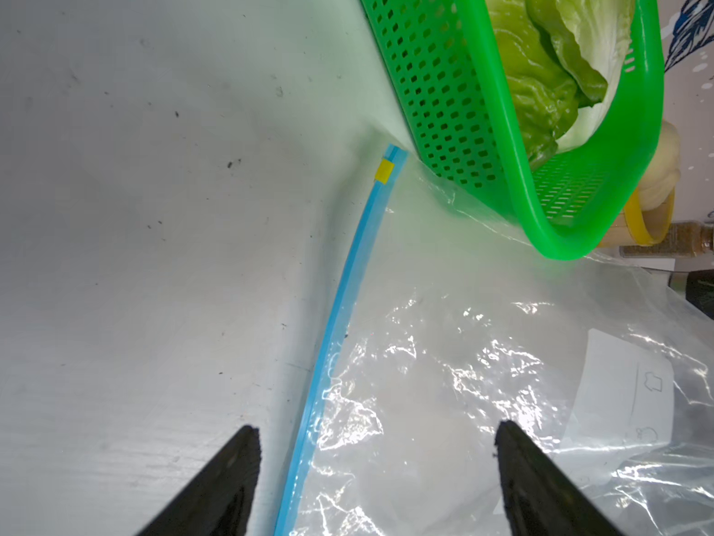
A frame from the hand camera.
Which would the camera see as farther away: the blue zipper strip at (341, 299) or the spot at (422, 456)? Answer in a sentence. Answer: The spot at (422, 456) is further away.
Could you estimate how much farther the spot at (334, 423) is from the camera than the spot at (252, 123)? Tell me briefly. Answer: Close to 3 cm.
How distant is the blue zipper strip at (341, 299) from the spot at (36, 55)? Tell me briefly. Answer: Roughly 17 cm in a straight line.
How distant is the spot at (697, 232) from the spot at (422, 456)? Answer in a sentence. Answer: It's about 48 cm.
